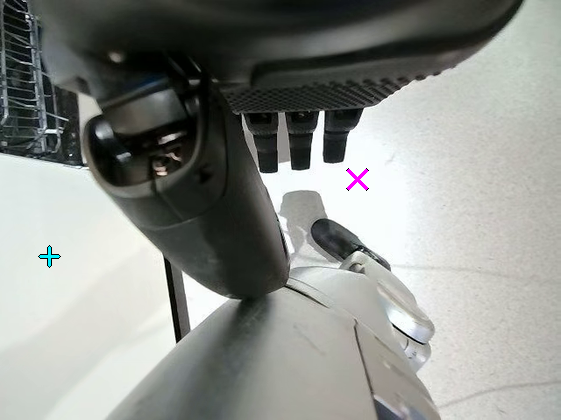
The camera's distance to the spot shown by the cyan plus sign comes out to 407 mm.
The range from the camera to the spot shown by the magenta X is 647 mm.
